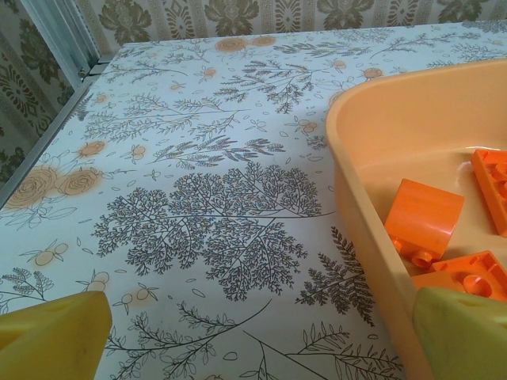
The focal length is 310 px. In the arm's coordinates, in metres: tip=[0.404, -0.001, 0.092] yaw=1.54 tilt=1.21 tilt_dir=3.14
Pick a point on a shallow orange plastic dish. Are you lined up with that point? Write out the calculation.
Shallow orange plastic dish: at (414, 126)
Spot straight below the gripper: (274, 367)
Offset right in the picture: about 0.102 m
Offset up in the picture: about 0.133 m
Picture right, in the arm's axes = (cos(yaw), sin(yaw)) = (cos(1.54), sin(1.54)) = (0.031, 1.000)
Picture up, in the arm's axes = (-sin(yaw), cos(yaw)) = (-1.000, 0.031)
Move = offset right * picture right + offset up * picture up = 0.102 * (0.031, 1.000) + 0.133 * (-1.000, 0.031) = (-0.130, 0.106) m
Goal = tip + move = (0.404, -0.001) + (-0.130, 0.106) = (0.274, 0.105) m
Length of the move = sqrt((-0.130)^2 + 0.106^2) = 0.168 m
Lined up (within 0.02 m)? 0.168 >= 0.02, so no
